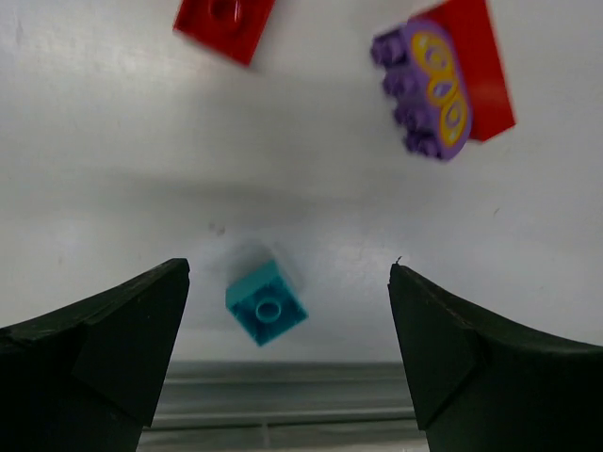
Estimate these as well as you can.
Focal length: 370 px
shallower of point x=154, y=259 and point x=267, y=397: point x=154, y=259
closer to viewer point x=424, y=232 vs point x=22, y=73: point x=22, y=73
point x=37, y=416 vs point x=284, y=158 closest: point x=37, y=416
d(point x=284, y=158, point x=327, y=96): 3.7 cm
viewer distance to point x=327, y=96: 18.1 cm
point x=37, y=416 / point x=424, y=232 distance: 19.5 cm
3D dist point x=267, y=397 to point x=154, y=259: 12.8 cm
